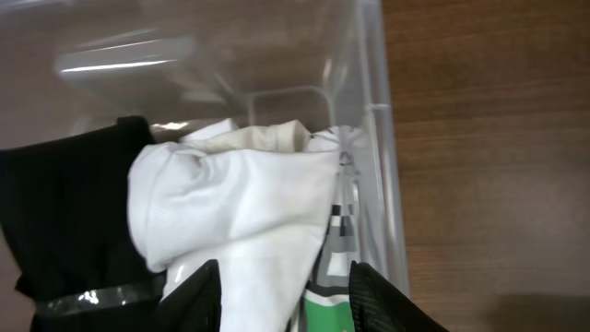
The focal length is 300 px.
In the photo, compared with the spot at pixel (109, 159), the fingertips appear lower.
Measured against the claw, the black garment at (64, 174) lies left.
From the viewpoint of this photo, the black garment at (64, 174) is 19 cm away.
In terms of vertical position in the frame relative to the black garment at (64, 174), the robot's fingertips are further down.
